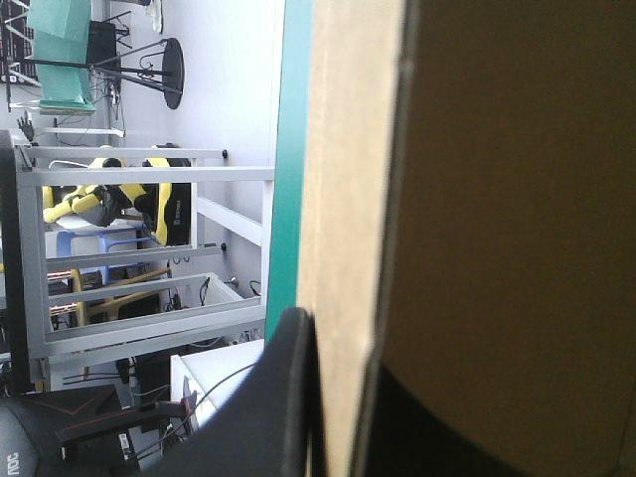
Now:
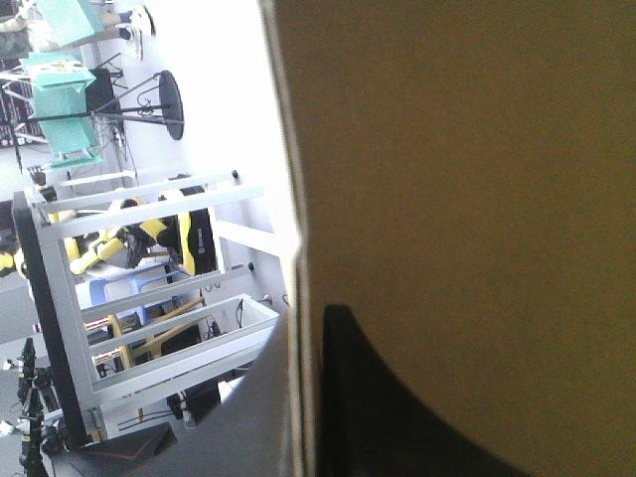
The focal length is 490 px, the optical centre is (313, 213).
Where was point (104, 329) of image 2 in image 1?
[64, 282]
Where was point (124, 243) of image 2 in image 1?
[100, 201]
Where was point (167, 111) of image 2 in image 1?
[167, 79]
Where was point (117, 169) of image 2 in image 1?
[106, 126]
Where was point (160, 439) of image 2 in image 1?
[103, 400]
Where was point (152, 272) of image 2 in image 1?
[123, 234]
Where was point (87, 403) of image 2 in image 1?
[37, 353]
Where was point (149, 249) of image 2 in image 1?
[124, 211]
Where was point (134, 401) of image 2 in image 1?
[83, 359]
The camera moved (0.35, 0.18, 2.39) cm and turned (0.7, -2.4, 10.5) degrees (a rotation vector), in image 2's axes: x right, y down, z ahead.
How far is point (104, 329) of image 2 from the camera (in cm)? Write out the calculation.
Match in image 1: (64, 282)
Lens distortion: small
Corrected for the turn = (64, 282) rotated by (-0.7, 2.4, -10.5) degrees = (105, 328)
Parallax in x = 105 - 104 = 1 px, too small to triangulate
Estimated depth: about 357.8 cm
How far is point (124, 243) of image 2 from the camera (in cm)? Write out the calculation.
Match in image 1: (100, 201)
Lens distortion: small
Corrected for the turn = (100, 201) rotated by (-0.7, 2.4, -10.5) degrees = (126, 244)
Parallax in x = 126 - 124 = 2 px, too small to triangulate
Estimated depth: about 400.1 cm
